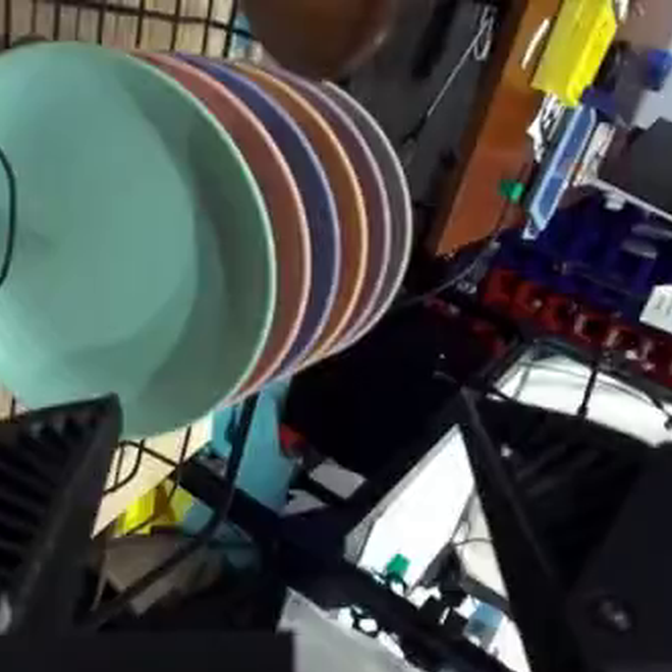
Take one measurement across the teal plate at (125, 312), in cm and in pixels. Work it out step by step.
True span: about 16.9 cm
Opposite edges: (3, 53), (188, 423)
Apparent span = sqrt((188 - 3)^2 + (423 - 53)^2) = 414 px
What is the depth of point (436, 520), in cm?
252.1
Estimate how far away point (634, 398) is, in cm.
258.0
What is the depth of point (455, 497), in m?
2.675
